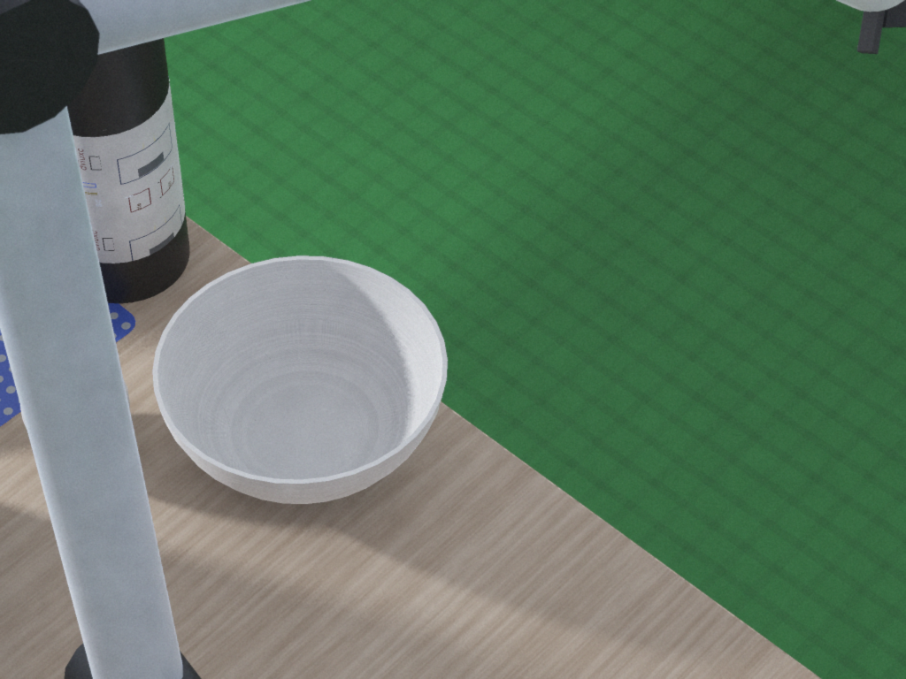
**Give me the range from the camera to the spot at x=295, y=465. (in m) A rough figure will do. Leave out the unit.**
1.5

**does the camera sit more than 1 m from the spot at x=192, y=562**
Yep

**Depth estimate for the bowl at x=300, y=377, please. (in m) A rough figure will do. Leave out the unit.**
1.5

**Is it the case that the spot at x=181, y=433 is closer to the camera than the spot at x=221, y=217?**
Yep

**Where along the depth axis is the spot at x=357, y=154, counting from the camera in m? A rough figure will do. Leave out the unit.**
2.8

